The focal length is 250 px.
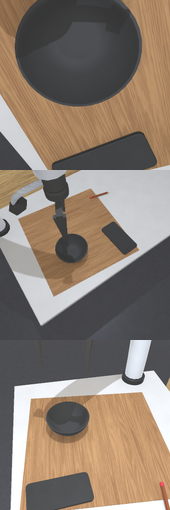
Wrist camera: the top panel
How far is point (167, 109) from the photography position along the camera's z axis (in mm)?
358

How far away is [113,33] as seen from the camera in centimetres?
29.2

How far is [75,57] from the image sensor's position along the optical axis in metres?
0.312

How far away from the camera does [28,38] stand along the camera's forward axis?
0.274 m

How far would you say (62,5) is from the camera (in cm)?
27.2

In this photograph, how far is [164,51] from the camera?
31.6 centimetres

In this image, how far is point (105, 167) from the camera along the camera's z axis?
40.2 cm

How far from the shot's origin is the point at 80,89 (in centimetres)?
30.7

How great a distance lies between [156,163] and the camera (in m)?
0.400

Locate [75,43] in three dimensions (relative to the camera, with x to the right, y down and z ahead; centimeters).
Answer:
(-1.2, -5.0, 30.3)
